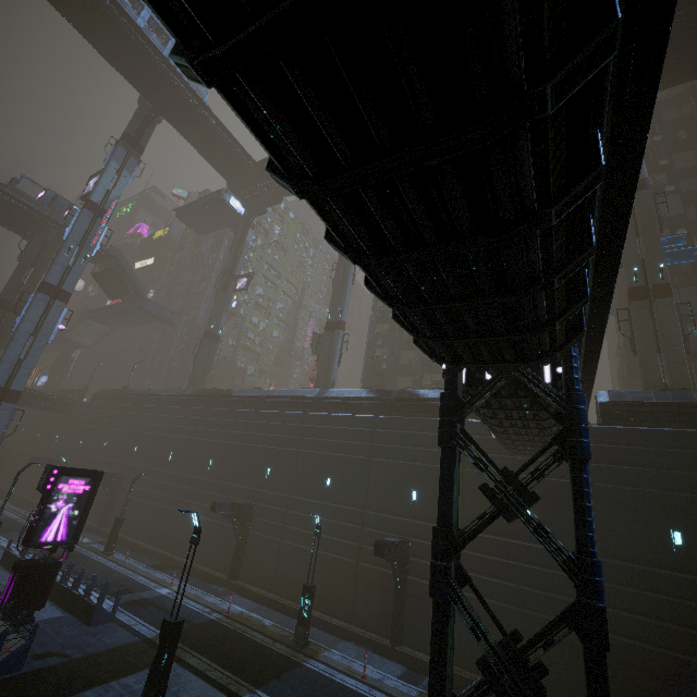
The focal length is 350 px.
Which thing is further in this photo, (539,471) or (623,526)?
(623,526)

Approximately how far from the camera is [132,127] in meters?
36.3

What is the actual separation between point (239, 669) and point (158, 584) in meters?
10.6

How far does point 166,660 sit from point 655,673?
720 inches

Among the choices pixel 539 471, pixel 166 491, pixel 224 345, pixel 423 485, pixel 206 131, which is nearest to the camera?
pixel 539 471

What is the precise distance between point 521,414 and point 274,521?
20.1 m

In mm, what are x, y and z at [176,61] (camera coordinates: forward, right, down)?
(3125, -1538, -2573)

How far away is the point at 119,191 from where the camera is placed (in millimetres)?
34875

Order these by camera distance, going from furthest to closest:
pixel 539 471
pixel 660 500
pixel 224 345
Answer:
pixel 224 345 > pixel 660 500 > pixel 539 471

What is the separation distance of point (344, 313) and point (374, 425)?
47.2 feet

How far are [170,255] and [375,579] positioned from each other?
80856 millimetres

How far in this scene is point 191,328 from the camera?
57.9m

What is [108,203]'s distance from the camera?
33.9 meters

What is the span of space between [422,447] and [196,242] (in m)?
63.5

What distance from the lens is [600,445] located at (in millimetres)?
17250

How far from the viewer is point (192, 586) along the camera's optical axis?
21609mm

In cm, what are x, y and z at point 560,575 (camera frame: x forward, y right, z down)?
(1612, 980, 1051)

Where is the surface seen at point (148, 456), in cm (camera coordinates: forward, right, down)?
(3456, -1982, 1075)

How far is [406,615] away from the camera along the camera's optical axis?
18.7 metres

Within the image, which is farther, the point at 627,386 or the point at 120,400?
the point at 120,400

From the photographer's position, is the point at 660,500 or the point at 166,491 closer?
the point at 660,500

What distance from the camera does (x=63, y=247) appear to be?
101 feet

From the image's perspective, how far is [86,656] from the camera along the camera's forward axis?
12836 millimetres
